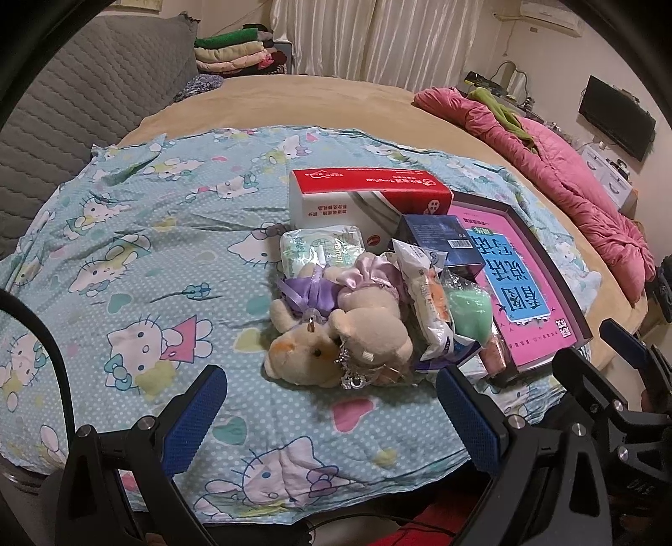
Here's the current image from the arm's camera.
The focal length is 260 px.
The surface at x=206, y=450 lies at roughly 0.153 meters from the camera.
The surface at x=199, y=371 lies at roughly 0.184 meters from the camera.
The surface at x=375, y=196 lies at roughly 0.240 meters from the camera.
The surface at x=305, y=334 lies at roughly 0.184 meters from the camera.
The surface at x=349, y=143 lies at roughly 0.505 meters from the camera.
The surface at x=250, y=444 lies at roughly 0.161 meters from the camera.
